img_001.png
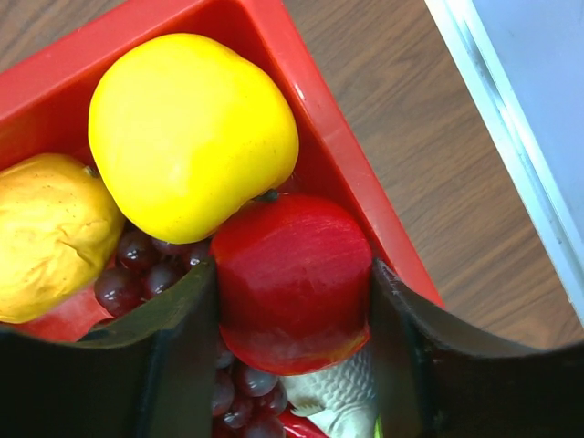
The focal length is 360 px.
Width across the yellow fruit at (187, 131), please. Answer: 70 mm
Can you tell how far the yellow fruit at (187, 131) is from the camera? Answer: 115 mm
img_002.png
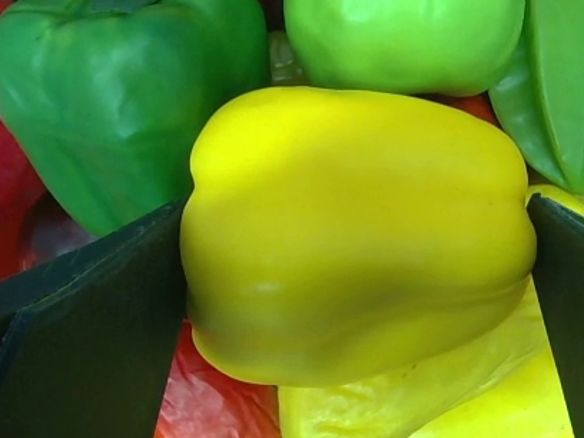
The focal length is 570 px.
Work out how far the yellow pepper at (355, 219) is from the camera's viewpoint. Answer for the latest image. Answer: 119 mm
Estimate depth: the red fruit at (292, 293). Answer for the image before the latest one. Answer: 128 mm
